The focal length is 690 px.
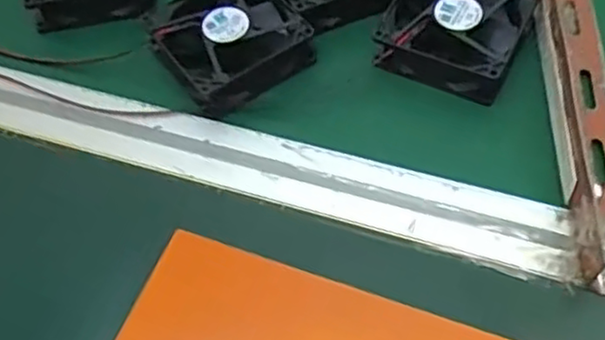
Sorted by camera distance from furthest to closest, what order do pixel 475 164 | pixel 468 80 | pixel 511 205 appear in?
pixel 475 164 → pixel 468 80 → pixel 511 205

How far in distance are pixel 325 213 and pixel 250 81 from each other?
0.10 m

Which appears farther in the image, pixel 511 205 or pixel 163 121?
pixel 163 121

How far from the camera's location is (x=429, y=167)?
0.47m

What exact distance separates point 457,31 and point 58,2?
255 millimetres

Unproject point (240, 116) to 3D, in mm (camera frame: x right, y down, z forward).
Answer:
(-38, -33, 437)

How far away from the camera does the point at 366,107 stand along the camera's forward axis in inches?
17.97

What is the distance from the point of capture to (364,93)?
453 millimetres

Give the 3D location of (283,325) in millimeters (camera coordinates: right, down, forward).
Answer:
(-8, 71, 309)

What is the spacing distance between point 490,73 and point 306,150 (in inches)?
4.46

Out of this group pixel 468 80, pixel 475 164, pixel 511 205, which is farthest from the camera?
pixel 475 164

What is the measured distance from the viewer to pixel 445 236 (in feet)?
1.20

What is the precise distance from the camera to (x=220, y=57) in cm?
41.5

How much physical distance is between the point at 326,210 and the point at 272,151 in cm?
5.0

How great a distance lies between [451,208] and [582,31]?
0.15 meters

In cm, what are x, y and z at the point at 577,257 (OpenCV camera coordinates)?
(14.0, 4.5, 34.4)

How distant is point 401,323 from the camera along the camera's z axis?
319 mm

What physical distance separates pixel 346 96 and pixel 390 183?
0.296 feet

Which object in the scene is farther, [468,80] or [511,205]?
[468,80]

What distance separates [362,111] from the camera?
18.01 inches

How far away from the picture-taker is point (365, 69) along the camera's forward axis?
44.8 centimetres

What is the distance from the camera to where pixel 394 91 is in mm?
454
